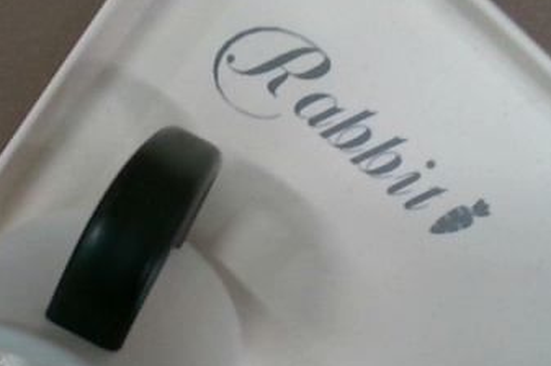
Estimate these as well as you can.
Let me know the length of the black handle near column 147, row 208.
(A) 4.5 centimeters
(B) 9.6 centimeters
(A) 4.5 centimeters
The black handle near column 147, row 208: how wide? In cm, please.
1.5 centimeters.
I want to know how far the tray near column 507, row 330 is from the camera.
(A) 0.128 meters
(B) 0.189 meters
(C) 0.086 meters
(B) 0.189 meters
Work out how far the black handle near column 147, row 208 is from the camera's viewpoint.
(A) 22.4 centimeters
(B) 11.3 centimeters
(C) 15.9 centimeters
(B) 11.3 centimeters
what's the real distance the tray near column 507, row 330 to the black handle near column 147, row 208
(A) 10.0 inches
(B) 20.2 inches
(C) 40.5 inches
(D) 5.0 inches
(D) 5.0 inches
